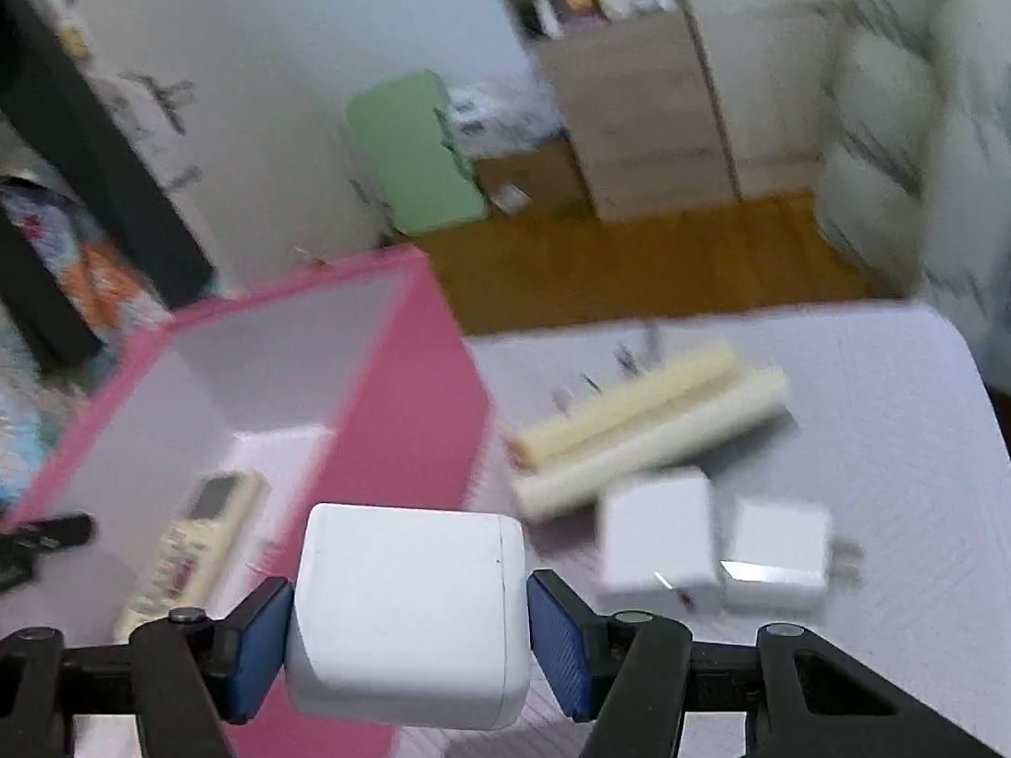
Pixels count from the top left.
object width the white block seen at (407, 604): 4.5 cm.
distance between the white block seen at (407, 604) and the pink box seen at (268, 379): 34.1 cm.
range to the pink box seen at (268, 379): 45.2 cm.
